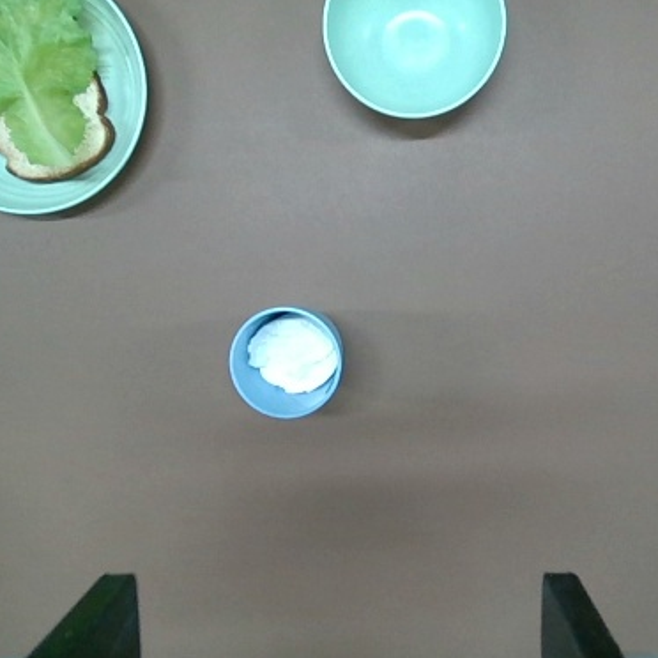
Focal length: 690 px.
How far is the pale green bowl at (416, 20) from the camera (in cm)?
51.4
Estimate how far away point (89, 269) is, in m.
0.58
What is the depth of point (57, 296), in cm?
58.1
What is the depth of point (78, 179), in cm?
56.2
